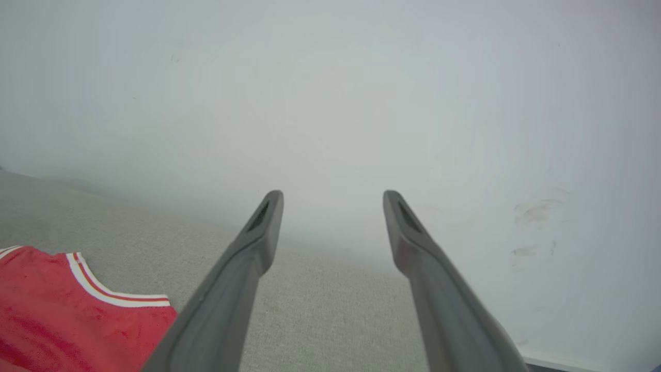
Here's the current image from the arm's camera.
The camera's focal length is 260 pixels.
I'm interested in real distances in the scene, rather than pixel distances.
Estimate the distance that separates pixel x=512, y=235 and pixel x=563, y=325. About 11.9 inches, straight-line.
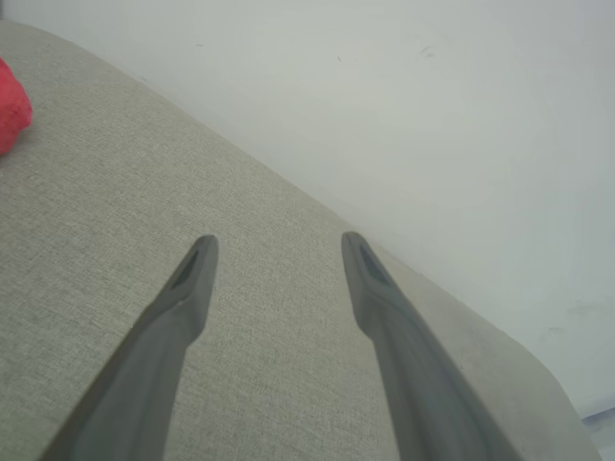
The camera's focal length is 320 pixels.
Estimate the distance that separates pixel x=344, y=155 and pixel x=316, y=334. About 16.0 inches, straight-line.
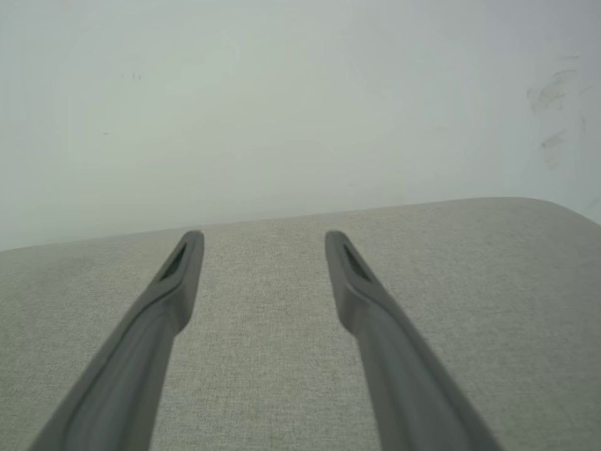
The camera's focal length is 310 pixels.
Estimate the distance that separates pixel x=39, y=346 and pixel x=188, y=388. About 7.2 inches, straight-line.
